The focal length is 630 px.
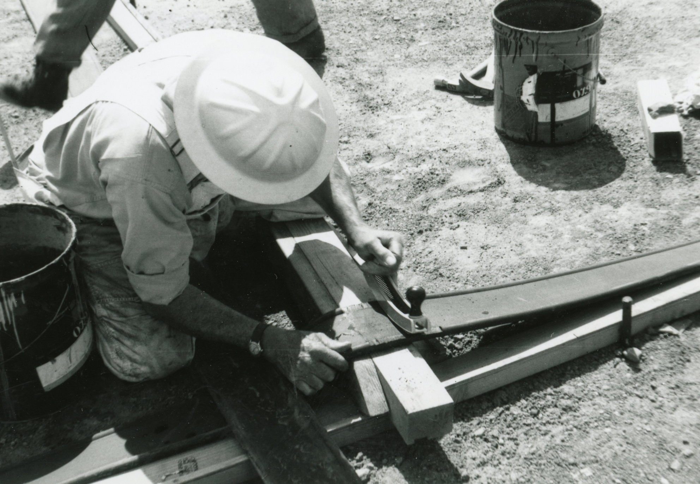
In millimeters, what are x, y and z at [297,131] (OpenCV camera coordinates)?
(-170, -358, 2049)

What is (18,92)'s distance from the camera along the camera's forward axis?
3.01m

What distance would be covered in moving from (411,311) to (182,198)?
3.08 ft

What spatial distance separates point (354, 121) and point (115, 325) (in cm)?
239

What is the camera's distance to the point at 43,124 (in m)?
2.73

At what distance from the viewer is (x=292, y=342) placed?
2.20 m

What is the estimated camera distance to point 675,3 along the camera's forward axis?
522 centimetres

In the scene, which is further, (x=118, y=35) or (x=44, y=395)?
(x=118, y=35)

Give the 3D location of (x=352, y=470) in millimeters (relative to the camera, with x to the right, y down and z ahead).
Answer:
(8, 730, 2018)

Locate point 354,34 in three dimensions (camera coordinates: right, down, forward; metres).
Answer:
(0.04, -1.85, 5.63)

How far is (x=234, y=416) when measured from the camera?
2221 millimetres

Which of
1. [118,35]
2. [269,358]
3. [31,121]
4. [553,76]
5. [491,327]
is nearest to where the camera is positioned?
[269,358]

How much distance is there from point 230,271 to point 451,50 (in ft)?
9.81

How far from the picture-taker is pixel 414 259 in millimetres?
3209

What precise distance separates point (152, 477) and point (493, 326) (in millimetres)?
1418

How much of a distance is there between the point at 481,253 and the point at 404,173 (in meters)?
0.88

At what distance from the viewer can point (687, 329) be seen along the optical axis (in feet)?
8.57

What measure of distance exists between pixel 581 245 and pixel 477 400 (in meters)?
1.16

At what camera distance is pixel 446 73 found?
489cm

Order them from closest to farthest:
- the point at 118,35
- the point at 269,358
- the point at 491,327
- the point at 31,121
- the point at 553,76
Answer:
the point at 269,358
the point at 491,327
the point at 553,76
the point at 31,121
the point at 118,35

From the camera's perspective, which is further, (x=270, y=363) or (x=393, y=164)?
(x=393, y=164)

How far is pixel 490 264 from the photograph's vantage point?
312cm

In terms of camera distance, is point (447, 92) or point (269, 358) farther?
point (447, 92)
